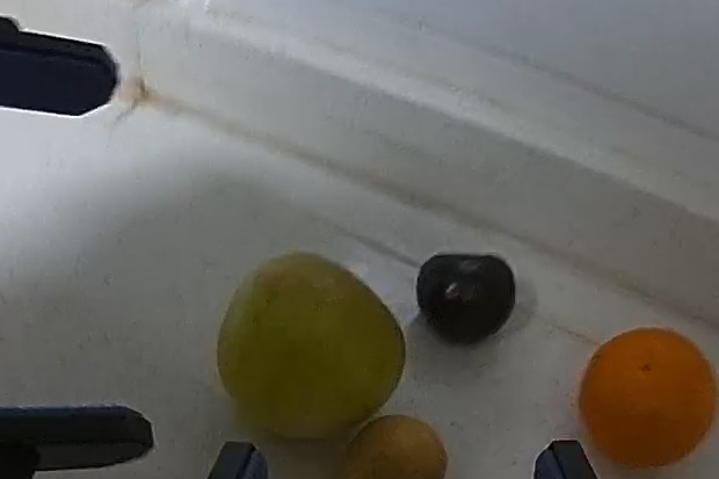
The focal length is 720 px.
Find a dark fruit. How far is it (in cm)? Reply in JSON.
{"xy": [463, 292], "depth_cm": 20.5}
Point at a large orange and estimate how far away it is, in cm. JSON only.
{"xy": [651, 387], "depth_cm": 17.7}
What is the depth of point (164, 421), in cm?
19.0
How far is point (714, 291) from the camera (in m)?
0.23
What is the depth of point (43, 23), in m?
0.29
